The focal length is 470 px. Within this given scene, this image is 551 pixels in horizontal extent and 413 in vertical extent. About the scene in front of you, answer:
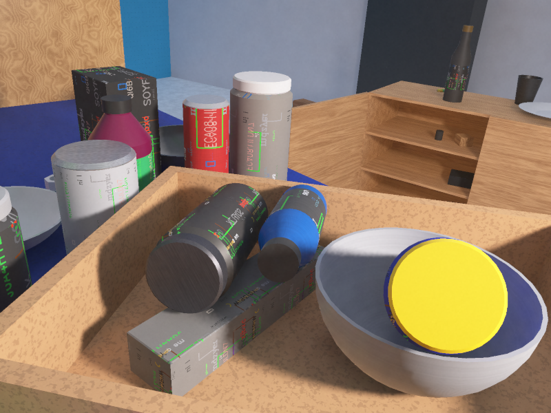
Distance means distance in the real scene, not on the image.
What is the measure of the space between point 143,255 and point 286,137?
25.2 centimetres

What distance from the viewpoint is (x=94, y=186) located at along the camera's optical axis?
1.352ft

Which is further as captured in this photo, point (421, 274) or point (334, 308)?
point (334, 308)

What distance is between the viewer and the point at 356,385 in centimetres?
33.8

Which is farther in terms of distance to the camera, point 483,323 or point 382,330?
point 382,330

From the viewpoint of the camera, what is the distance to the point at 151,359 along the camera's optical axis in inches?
12.29

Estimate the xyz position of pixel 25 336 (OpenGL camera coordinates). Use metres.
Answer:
(-0.152, -0.079, -0.286)

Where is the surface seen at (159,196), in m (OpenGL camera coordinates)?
(-0.112, 0.010, -0.455)

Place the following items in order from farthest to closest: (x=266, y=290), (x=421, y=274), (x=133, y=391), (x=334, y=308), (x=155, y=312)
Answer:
(x=155, y=312) > (x=266, y=290) > (x=334, y=308) > (x=421, y=274) > (x=133, y=391)

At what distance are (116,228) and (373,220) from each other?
24.4 cm

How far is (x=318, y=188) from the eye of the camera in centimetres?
47.3

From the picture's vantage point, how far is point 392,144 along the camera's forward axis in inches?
75.28

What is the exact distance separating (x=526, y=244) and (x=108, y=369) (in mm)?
386

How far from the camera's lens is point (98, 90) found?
530 mm

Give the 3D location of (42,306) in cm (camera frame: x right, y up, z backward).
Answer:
(-14.8, -6.4, -29.8)

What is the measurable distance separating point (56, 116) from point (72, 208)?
562 millimetres

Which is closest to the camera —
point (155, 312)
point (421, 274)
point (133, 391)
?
point (133, 391)

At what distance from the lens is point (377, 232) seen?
1.331 ft

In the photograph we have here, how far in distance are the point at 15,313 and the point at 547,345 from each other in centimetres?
39.8

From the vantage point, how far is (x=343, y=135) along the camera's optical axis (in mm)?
1563

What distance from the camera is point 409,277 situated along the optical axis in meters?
0.260

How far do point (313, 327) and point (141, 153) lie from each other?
0.254 meters
